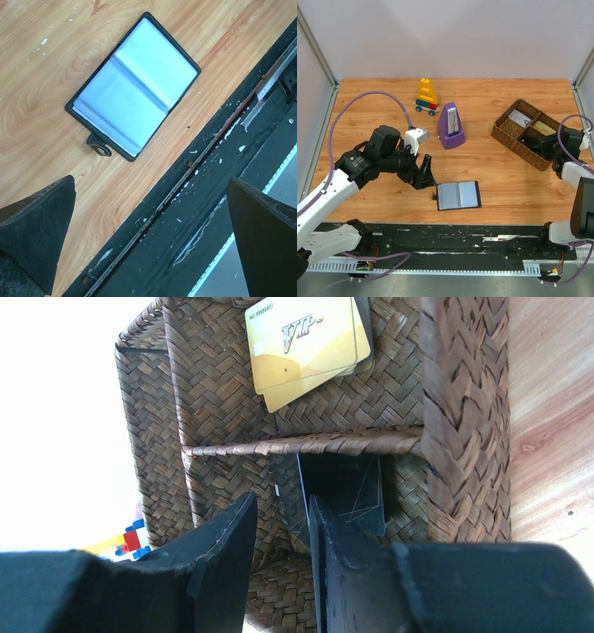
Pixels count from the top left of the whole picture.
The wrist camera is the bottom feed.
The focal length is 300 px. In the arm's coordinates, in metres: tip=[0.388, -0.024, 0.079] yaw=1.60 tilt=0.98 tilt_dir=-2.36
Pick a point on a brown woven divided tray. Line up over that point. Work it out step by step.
Brown woven divided tray: at (462, 401)
Going straight down, the gripper lands at: (337, 481)
Gap right in the picture ≈ 0.078 m
Gap up in the picture ≈ 0.049 m
Picture right, in the arm's axes = (cos(yaw), sin(yaw)) = (cos(1.60), sin(1.60)) = (-0.029, 1.000)
Picture up, in the arm's axes = (-sin(yaw), cos(yaw)) = (-1.000, -0.029)
Move = gap right × picture right + gap up × picture up = 0.078 × (-0.029, 1.000) + 0.049 × (-1.000, -0.029) = (-0.051, 0.077) m
Goal = tip + move = (0.388, -0.024) + (-0.051, 0.077) = (0.337, 0.053) m
Distance to move = √((-0.051)² + 0.077²) = 0.092 m
Lined up already (within 0.02 m)? 0.092 ≥ 0.02, so no
